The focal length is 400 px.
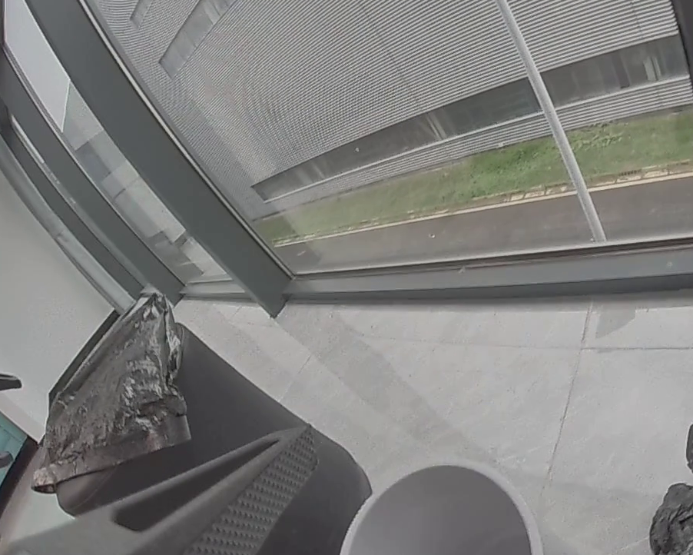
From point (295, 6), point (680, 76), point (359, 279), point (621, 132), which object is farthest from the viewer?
point (359, 279)

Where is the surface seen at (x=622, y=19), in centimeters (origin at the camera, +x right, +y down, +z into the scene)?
(33.7, -34.3, 36.6)

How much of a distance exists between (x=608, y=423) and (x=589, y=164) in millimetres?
432

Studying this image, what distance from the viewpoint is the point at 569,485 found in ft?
1.598

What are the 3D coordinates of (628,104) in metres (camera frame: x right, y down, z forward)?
(0.397, -0.256, 0.446)

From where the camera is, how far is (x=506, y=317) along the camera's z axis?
800 millimetres

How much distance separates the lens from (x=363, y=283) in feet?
3.971

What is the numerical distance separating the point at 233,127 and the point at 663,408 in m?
1.156

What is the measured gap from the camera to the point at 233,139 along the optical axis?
1.113 m

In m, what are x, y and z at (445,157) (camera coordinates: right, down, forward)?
(0.185, -0.235, 0.739)

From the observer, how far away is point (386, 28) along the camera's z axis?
0.599m

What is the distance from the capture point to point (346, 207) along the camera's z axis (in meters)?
1.055

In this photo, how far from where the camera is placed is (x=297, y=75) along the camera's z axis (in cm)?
79.9

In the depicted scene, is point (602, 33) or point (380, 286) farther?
point (380, 286)

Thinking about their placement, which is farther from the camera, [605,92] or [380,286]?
[380,286]

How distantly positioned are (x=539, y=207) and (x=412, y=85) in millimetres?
337

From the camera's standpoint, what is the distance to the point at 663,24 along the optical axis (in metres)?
0.335

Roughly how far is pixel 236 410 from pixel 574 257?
669 mm

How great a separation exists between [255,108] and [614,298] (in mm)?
920

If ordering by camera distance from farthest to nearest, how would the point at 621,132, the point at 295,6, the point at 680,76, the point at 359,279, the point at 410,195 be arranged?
the point at 359,279 > the point at 410,195 > the point at 295,6 > the point at 621,132 > the point at 680,76

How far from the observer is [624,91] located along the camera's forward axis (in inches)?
17.12

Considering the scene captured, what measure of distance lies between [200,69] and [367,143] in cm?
50.9

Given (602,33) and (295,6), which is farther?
(295,6)
